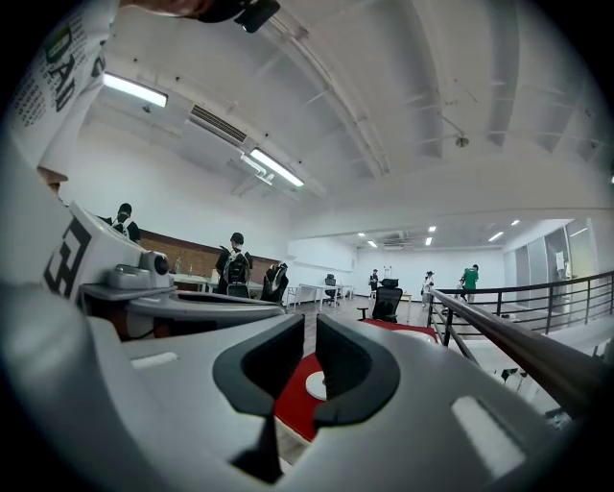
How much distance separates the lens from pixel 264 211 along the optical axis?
3.472 metres

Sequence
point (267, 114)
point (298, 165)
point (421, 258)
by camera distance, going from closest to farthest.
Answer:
point (267, 114), point (298, 165), point (421, 258)

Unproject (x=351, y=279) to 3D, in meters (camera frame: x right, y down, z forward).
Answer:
(1.686, 1.359, 5.555)

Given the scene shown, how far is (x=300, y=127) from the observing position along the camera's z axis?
1830 millimetres

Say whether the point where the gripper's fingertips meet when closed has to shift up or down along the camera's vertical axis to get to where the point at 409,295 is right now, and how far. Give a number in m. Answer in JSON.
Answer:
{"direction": "down", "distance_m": 1.194}

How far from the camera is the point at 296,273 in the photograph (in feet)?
13.960

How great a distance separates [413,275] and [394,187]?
3779 mm

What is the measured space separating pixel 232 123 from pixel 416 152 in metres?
3.089

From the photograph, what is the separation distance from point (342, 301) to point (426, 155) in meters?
4.962

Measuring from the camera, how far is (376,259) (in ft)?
17.098

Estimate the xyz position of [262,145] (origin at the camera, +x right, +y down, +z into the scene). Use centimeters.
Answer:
(-77.8, -164.5, 203.8)

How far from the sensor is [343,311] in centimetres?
378.3

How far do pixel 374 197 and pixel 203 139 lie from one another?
296.0 centimetres

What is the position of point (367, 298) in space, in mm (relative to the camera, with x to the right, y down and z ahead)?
(2336, 2127, 5338)

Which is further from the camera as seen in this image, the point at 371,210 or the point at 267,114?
the point at 371,210

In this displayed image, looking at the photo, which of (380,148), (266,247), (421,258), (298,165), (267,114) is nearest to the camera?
(267,114)

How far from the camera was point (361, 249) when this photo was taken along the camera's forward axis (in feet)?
18.236

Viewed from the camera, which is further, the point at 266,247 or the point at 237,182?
the point at 266,247

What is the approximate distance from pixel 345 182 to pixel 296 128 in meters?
1.590

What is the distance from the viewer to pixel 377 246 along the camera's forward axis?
5232mm

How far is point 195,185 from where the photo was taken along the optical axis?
2.246 metres

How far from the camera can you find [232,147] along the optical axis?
1583mm

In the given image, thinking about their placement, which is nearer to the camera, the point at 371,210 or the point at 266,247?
the point at 371,210

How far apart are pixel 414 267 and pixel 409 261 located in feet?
0.978

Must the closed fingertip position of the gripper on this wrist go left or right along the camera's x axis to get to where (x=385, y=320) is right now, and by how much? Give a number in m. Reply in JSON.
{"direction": "right", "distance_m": 1.103}

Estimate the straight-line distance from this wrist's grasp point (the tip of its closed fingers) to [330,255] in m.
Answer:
5.235

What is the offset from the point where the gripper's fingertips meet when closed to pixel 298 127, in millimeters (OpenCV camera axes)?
(-156, -1848, 1724)
